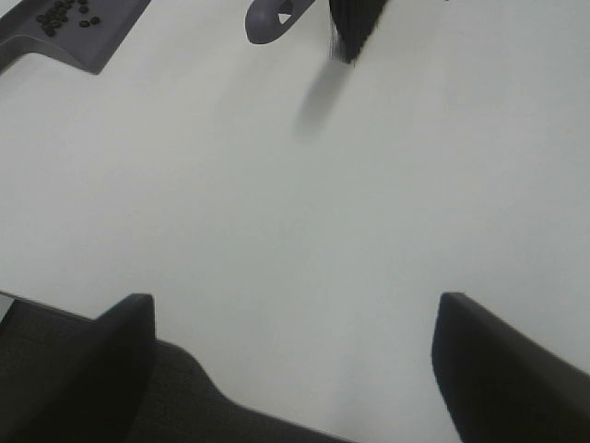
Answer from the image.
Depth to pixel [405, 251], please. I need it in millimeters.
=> 376mm
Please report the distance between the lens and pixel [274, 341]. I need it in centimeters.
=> 33.9cm
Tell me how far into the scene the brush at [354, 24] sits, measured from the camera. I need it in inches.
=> 18.9in
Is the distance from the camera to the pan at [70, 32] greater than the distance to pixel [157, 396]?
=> yes
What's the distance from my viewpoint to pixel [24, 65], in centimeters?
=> 47.0cm
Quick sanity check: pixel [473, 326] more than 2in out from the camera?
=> yes
